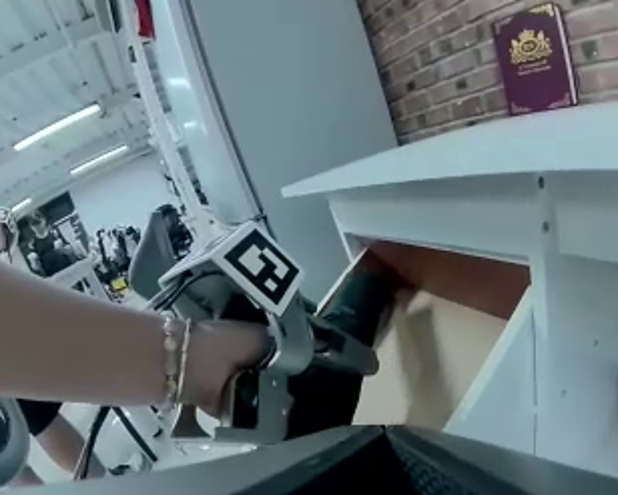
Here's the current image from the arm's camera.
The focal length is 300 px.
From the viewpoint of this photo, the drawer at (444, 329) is 14 inches away.
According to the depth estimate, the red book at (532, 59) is 19 inches from the camera.
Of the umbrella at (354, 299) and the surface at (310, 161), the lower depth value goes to the umbrella at (354, 299).
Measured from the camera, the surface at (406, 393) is 14 inches away.
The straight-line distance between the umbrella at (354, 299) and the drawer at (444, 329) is 5 inches.
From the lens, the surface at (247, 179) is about 31 inches away.
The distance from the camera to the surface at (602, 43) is 14 inches.
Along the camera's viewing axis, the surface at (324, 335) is 10 inches out.
